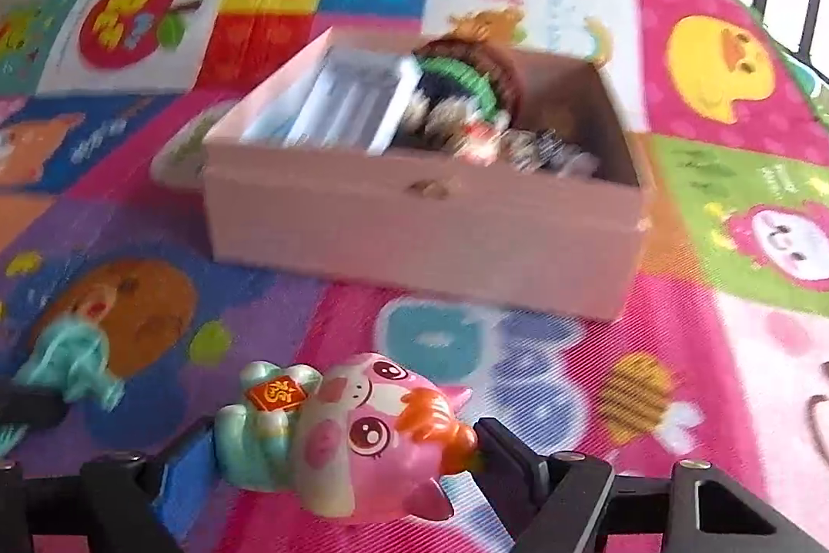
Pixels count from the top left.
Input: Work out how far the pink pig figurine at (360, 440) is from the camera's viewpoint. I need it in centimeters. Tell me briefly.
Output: Estimated at 12cm.
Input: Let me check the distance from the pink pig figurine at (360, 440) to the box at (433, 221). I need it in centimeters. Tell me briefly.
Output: Looks like 14cm.
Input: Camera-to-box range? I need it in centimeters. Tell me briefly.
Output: Its depth is about 24cm.
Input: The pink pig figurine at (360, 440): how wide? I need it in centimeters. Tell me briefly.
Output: Probably around 5cm.
